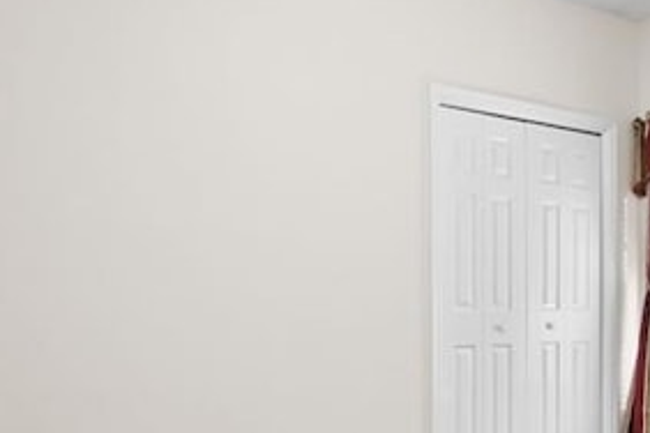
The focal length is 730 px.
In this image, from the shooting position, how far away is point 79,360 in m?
2.94

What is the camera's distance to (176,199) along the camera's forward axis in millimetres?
3203

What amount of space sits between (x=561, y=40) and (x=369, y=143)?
1.55m

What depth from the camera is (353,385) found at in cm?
348

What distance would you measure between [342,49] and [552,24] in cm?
147

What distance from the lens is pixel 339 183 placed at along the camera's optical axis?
11.8ft

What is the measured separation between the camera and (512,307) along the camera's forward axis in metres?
4.02

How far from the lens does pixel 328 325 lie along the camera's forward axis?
3460 mm

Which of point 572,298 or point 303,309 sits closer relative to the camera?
point 303,309

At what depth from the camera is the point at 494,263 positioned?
13.1 ft

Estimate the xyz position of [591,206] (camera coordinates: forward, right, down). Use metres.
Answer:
(4.44, 1.65, -0.06)

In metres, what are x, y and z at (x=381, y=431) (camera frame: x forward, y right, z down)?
(3.52, 0.28, 1.07)

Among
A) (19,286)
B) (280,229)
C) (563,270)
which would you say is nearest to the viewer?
(19,286)

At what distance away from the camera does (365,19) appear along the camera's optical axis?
12.4 ft

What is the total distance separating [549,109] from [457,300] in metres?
1.31

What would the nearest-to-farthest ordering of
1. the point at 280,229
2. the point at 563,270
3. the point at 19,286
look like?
the point at 19,286, the point at 280,229, the point at 563,270

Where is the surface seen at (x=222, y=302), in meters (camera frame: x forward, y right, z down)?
(3.24, -0.44, 0.39)

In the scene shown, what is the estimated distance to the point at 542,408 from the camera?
13.4ft

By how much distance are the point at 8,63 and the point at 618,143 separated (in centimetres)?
341

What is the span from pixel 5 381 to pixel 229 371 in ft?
2.83

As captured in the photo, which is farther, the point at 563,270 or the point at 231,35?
the point at 563,270

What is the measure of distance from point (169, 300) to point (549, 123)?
2460mm
